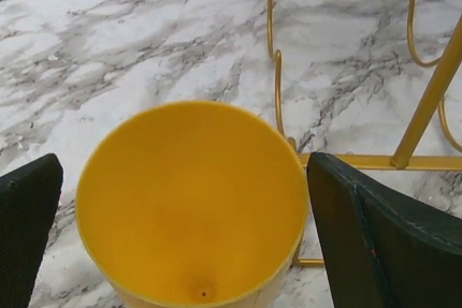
1. would 20 centimetres of forward travel leave the gripper short of the gold rack at (461, 46)
[A] No
[B] Yes
[A] No
2. Determine whether the gold rack at (461, 46) is positioned to the right of the gripper in the frame.
[A] No
[B] Yes
[B] Yes
